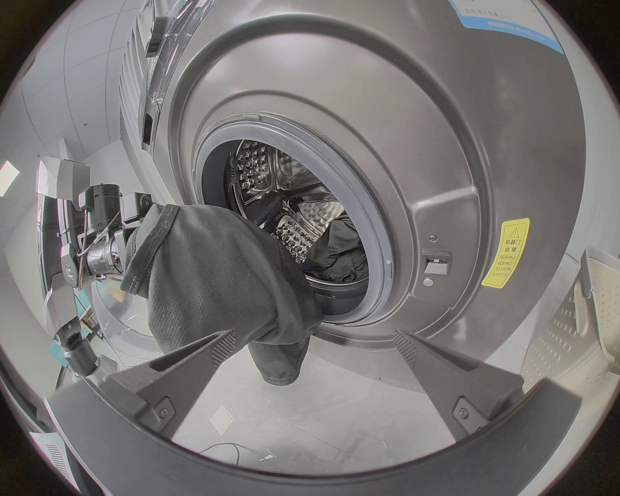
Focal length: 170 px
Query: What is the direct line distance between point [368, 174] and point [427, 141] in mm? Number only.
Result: 41
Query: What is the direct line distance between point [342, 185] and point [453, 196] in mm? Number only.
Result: 70
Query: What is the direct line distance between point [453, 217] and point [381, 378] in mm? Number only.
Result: 450
